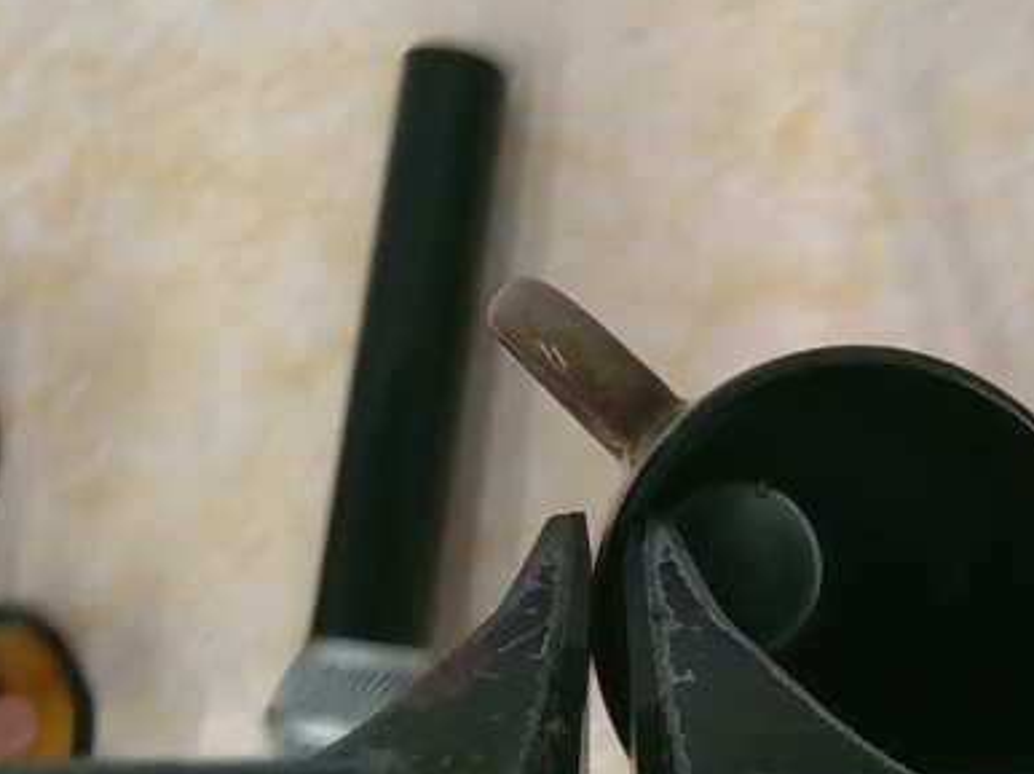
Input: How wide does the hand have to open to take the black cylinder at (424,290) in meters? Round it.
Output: It measures about 0.03m.
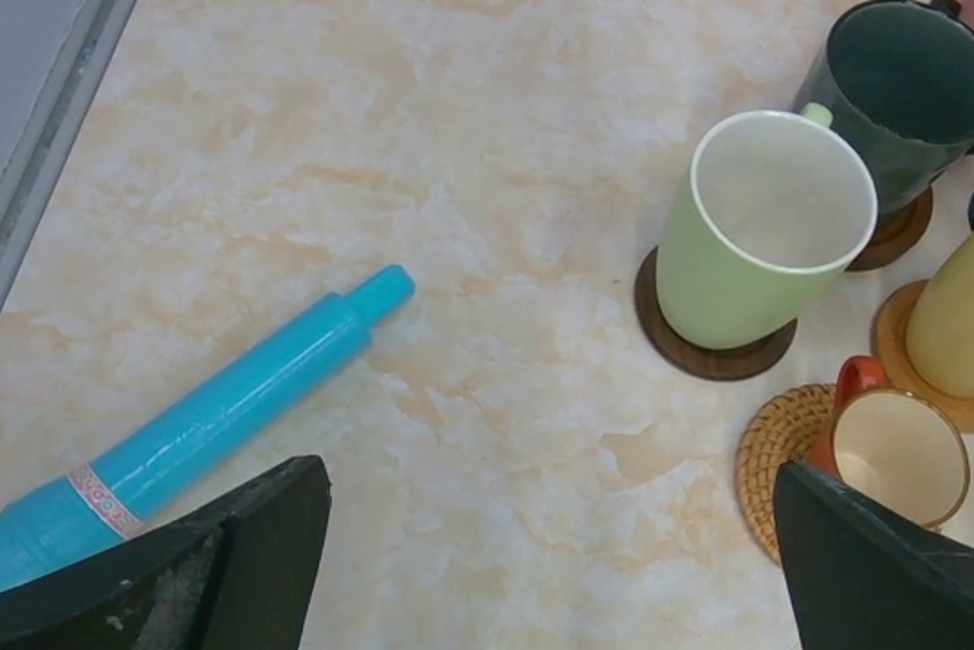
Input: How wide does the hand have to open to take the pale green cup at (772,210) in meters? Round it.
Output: It measures about 0.08m.
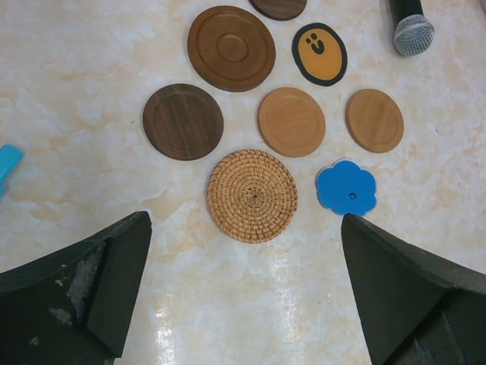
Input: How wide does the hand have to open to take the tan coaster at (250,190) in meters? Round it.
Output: It measures about 0.11m.
